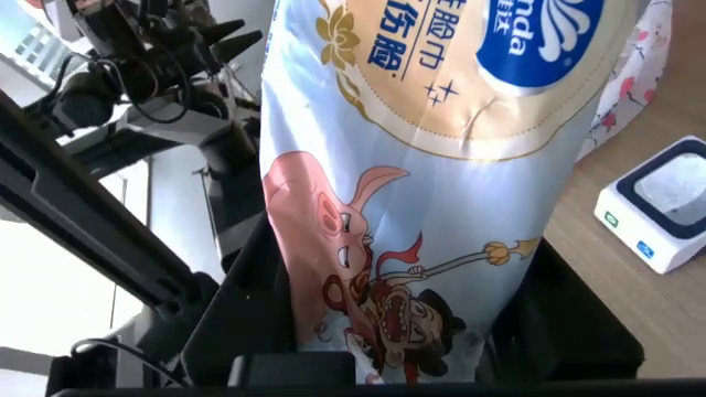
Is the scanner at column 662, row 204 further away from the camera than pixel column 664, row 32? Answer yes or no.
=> No.
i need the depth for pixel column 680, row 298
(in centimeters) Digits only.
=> 36.2
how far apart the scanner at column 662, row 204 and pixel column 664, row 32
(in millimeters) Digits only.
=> 234
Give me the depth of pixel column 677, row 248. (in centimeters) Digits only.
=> 34.5
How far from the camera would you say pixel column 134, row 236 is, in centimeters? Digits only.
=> 29.7
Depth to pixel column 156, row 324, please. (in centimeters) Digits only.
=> 36.1
